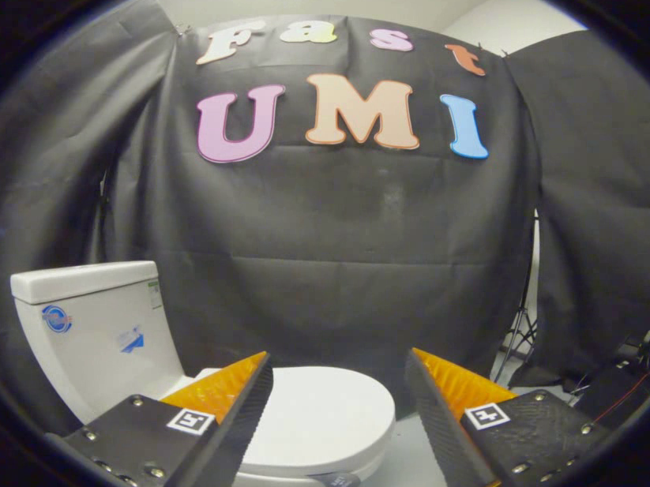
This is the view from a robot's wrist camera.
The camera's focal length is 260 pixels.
(1) What is the direct line distance between the surface at <416, 143> and the surface at <272, 99> in millimeters? Digits only.
Solution: 507
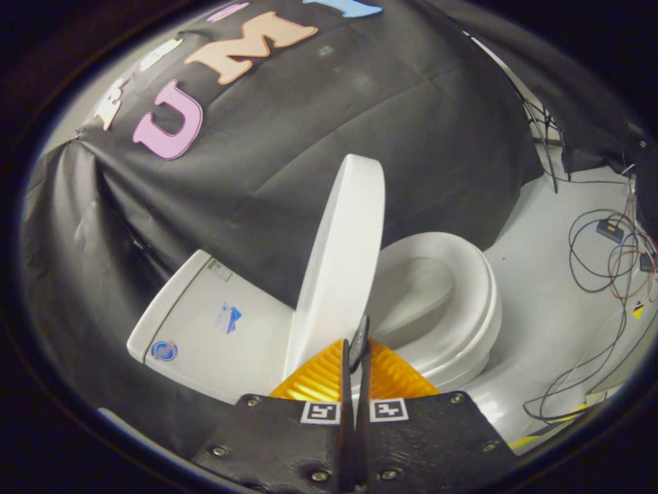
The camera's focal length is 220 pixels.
(2) What is the direct line distance between the surface at <518, 162> and the surface at <175, 280> in millimeters? Digits only.
Solution: 1052
